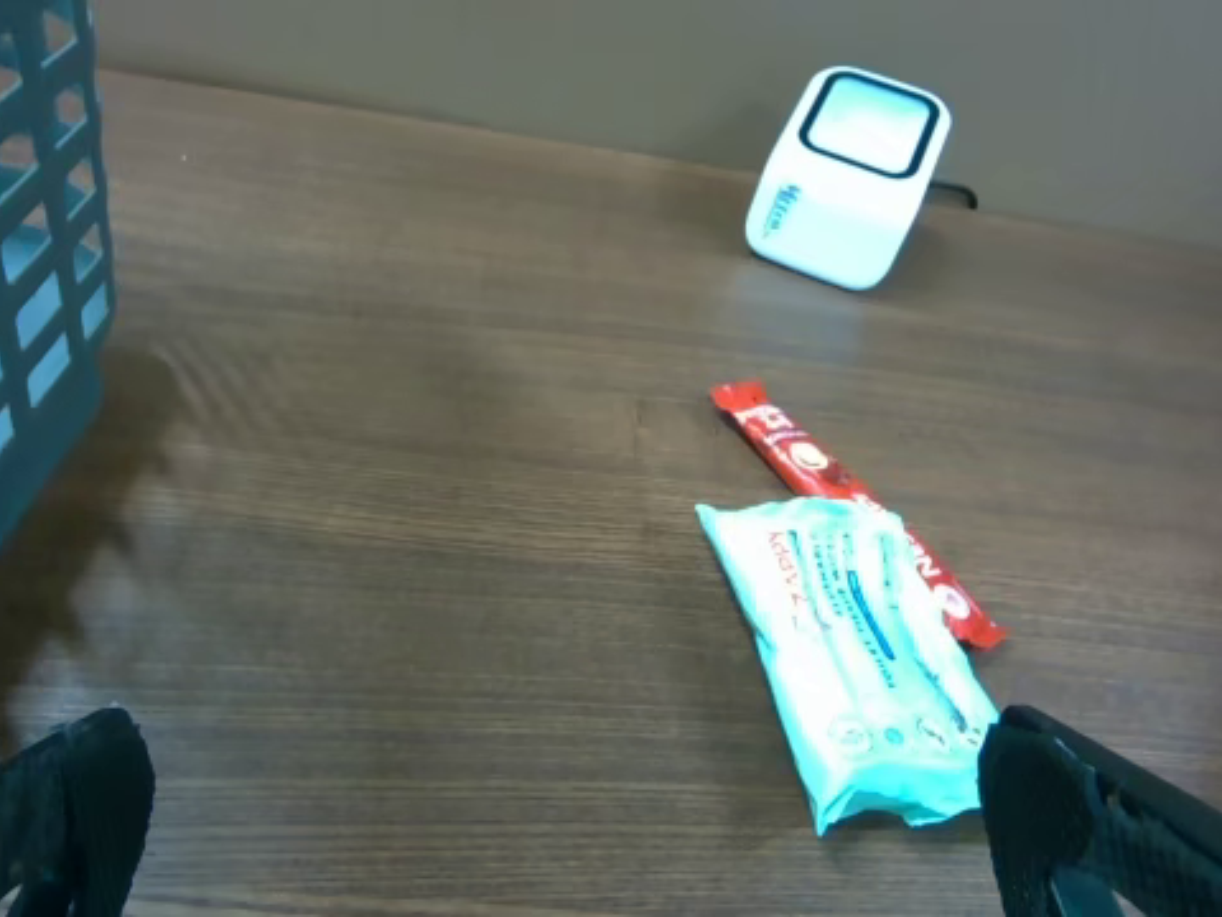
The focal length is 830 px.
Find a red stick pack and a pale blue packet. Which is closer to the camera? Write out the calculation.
Red stick pack: at (795, 457), depth ≈ 35.6 cm
Pale blue packet: at (887, 711), depth ≈ 25.3 cm
Comparison: 25.3 < 35.6
Closer to the camera: pale blue packet
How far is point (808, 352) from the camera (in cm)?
43.8
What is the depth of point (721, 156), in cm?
59.9
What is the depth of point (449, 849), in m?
0.225
